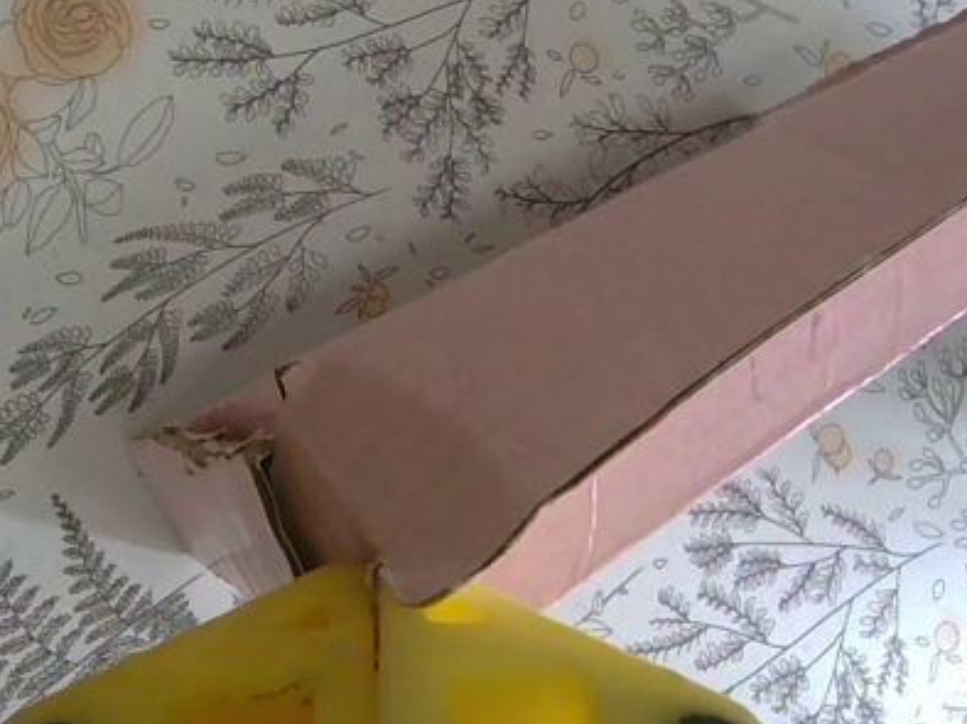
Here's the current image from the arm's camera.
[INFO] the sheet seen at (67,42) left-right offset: 7.2 centimetres left
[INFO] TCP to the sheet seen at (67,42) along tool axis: 15.6 centimetres
